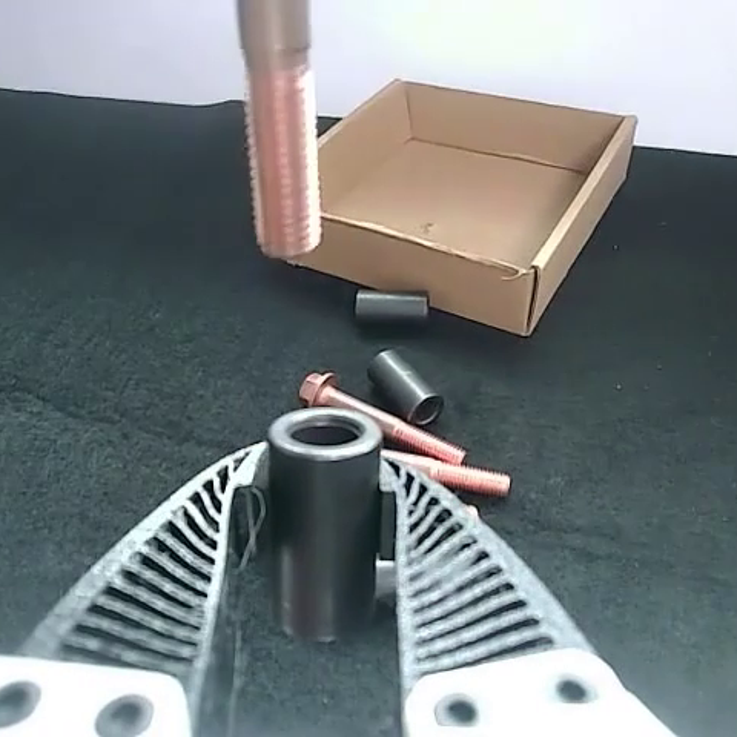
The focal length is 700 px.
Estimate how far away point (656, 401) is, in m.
0.31
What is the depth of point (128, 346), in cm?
36.1
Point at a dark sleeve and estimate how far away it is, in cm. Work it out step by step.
Location: (323, 524)
Opposite edges: (324, 409), (324, 641)
Size in pixels = 641 - 409 = 232 px
Actual size ≈ 4.3 cm
Distance = focal length · actual size / size in pixels = 700 · 4.3 / 232 = 13.0 cm
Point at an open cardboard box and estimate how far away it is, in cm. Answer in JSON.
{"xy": [433, 272], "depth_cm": 33.9}
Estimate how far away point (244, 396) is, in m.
0.32
